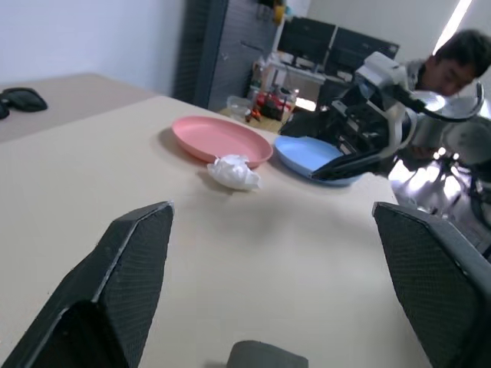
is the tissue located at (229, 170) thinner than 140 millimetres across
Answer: Yes.
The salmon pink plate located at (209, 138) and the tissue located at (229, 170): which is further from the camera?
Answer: The salmon pink plate.
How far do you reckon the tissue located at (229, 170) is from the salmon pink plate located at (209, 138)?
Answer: Roughly 7.0 inches.
